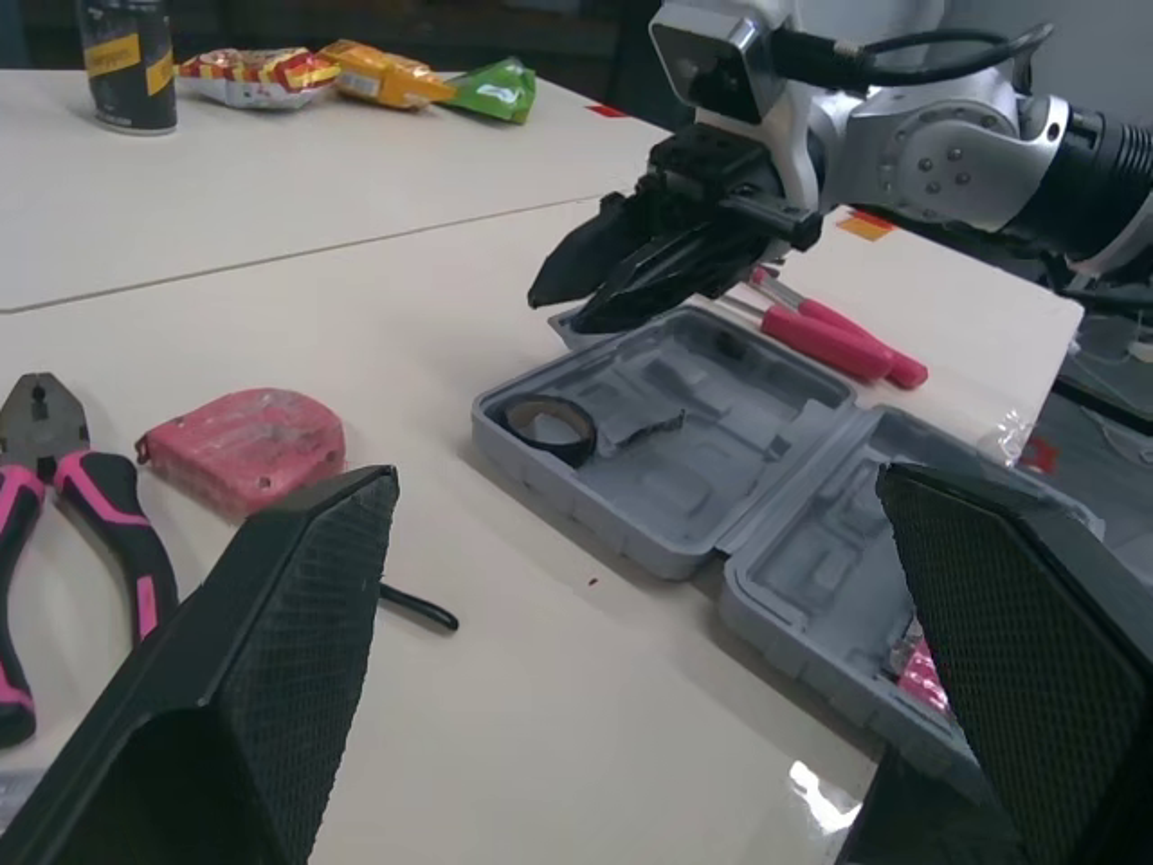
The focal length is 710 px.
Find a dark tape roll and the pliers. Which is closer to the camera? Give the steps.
Dark tape roll: at (523, 409), depth ≈ 31.5 cm
Pliers: at (42, 415), depth ≈ 24.7 cm
Compare the depths: 24.7 < 31.5
Answer: pliers
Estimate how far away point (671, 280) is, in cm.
26.0
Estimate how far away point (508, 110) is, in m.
0.73
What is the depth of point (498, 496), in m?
0.28
